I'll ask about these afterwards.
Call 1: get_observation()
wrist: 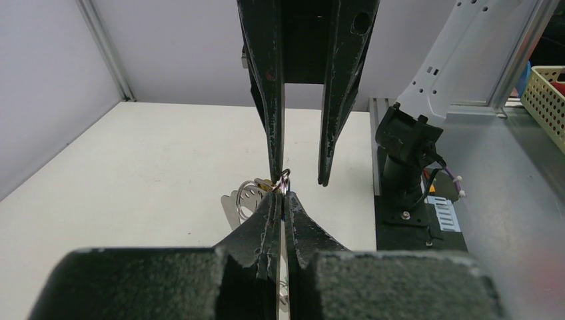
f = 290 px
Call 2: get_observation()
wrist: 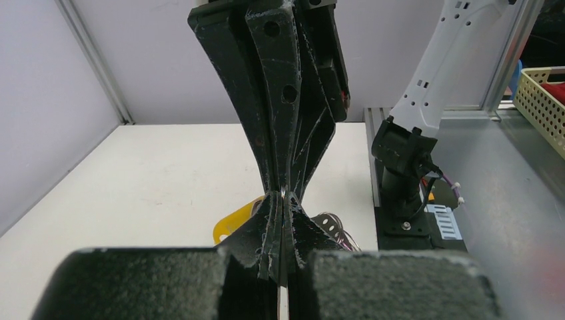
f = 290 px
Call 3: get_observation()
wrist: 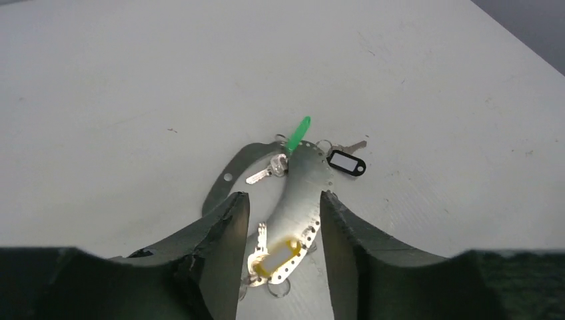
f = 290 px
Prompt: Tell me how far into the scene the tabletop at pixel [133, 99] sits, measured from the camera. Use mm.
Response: approx. 357 mm

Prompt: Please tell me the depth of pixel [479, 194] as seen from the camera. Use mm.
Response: approx. 342 mm

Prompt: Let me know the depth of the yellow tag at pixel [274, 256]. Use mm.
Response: approx. 284 mm

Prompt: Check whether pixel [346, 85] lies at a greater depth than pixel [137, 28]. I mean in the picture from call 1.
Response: no

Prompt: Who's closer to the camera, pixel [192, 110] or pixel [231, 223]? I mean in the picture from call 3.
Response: pixel [231, 223]

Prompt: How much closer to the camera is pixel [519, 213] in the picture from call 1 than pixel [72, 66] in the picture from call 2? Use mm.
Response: 252 mm

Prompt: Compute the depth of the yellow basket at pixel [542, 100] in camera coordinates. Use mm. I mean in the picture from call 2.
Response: approx. 605 mm

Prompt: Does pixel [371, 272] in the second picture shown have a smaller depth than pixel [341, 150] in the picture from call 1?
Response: yes

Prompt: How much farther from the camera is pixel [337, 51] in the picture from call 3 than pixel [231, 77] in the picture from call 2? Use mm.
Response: 283 mm

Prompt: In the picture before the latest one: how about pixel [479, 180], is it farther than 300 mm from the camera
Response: yes

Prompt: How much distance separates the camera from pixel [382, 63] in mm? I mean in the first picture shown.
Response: approx. 695 mm

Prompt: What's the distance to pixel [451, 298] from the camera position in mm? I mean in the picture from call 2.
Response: approx. 30 mm

